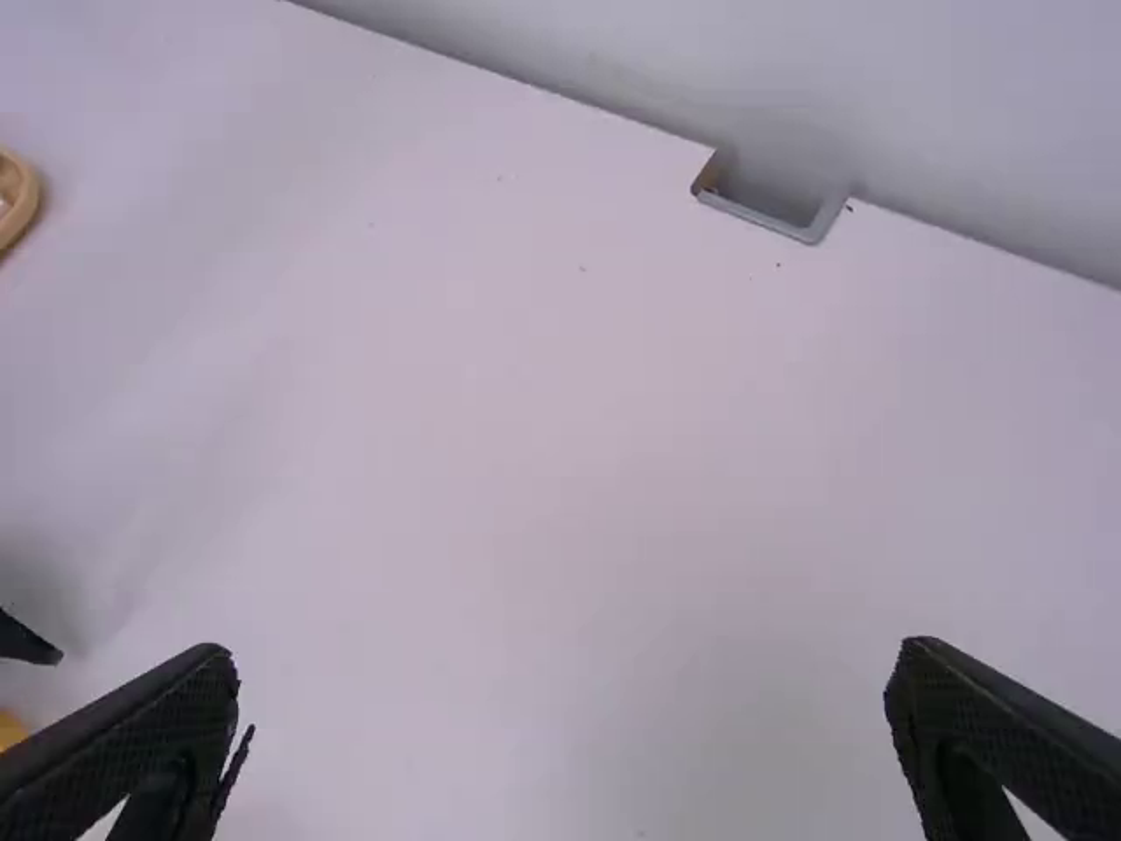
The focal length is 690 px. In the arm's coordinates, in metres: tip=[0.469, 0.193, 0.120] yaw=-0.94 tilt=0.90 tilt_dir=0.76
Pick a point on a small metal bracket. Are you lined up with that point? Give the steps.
Small metal bracket: at (769, 214)
Going straight down, the gripper lands at: (646, 720)
Error right in the image: about 0.068 m
Error up in the image: about 0.214 m
Image right, in the arm's axes = (cos(yaw), sin(yaw)) = (cos(-0.94), sin(-0.94)) = (0.590, -0.808)
Image up, in the arm's axes = (-sin(yaw), cos(yaw)) = (0.808, 0.590)
Move = error right * image right + error up * image up = 0.068 * (0.590, -0.808) + 0.214 * (0.808, 0.590) = (0.213, 0.071) m
Goal = tip + move = (0.469, 0.193) + (0.213, 0.071) = (0.682, 0.264) m
Distance to move = sqrt(0.213^2 + 0.071^2) = 0.225 m
Lined up (within 0.02 m)? 0.225 >= 0.02, so no
